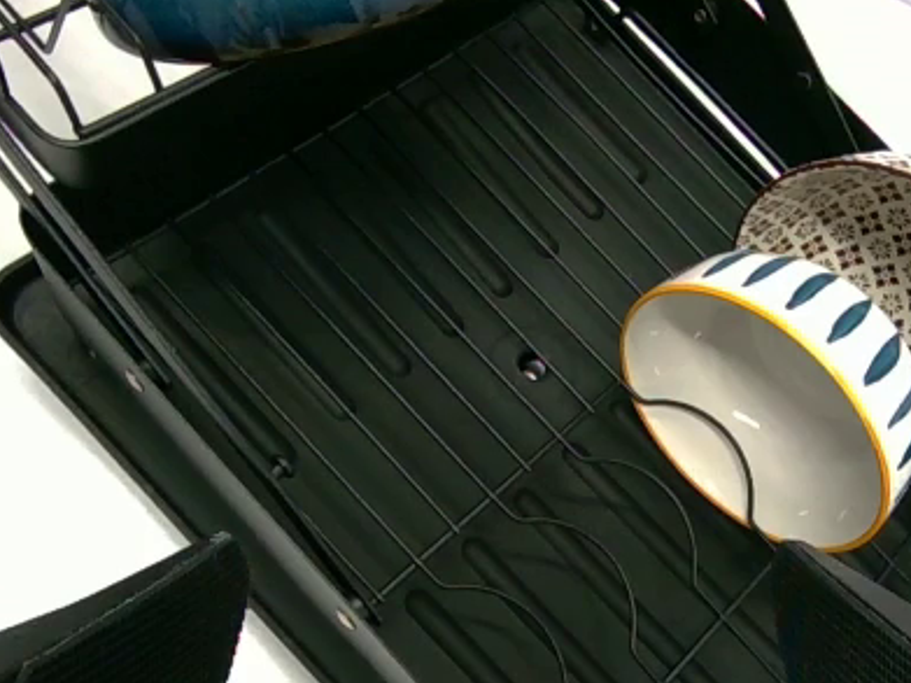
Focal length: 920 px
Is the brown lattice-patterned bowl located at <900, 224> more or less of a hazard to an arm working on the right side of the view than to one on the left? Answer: More.
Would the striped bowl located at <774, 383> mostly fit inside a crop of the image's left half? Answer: No.
